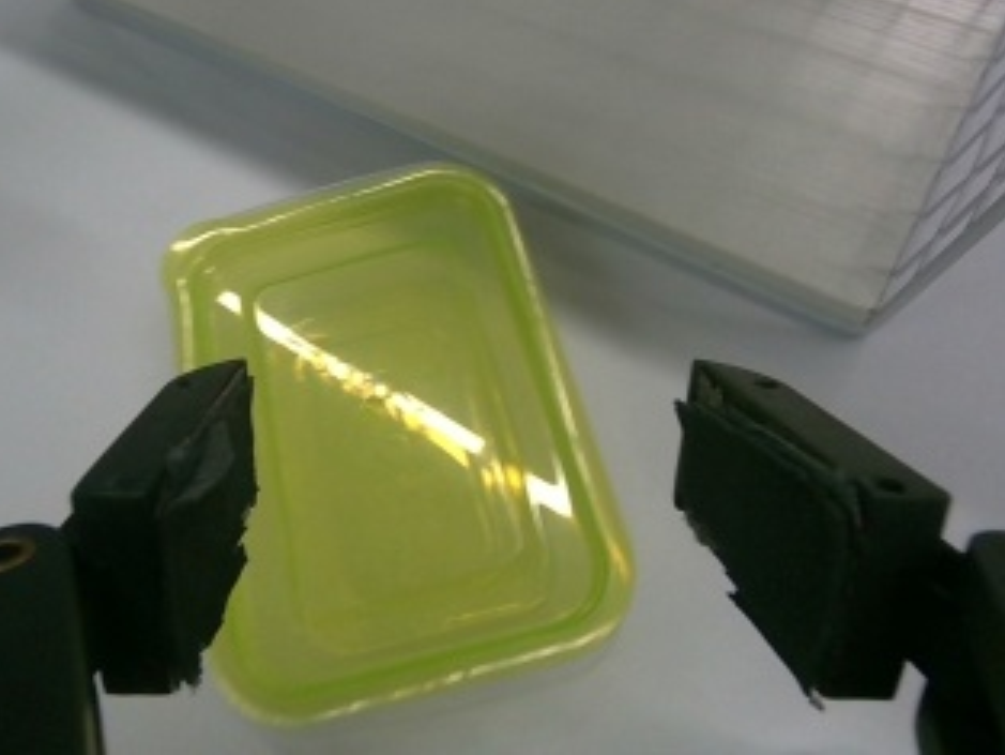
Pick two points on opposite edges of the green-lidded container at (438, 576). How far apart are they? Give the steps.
Physical size ≈ 15.0 cm
Opposite edges: (312, 196), (443, 687)
Size in pixels = √((443 − 312)² + (687 − 196)²) = 508 px
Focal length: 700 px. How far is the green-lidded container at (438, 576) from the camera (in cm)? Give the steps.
Depth = focal length × physical size ÷ size in pixels = 700 × 15.0 ÷ 508 = 20.7 cm
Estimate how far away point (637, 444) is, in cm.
23.7
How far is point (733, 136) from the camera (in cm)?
26.0
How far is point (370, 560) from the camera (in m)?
0.198
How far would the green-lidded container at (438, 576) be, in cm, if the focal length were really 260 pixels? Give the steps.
Depth = focal length × physical size ÷ size in pixels = 260 × 15.0 ÷ 508 = 7.7 cm
